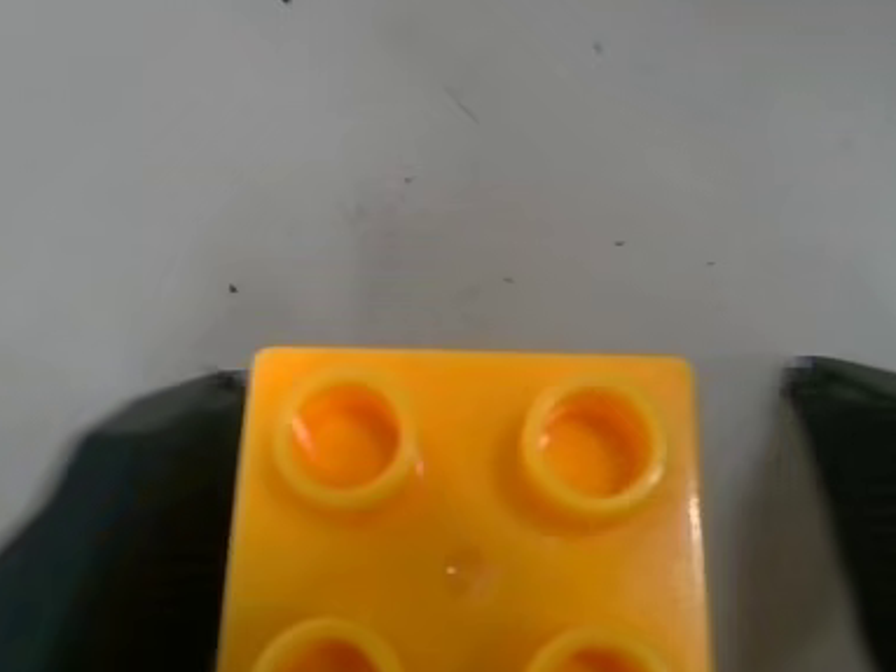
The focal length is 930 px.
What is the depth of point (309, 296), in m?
0.10
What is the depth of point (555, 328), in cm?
10.0
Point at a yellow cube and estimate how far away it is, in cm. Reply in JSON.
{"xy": [466, 654], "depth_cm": 6.6}
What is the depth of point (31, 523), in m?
0.07
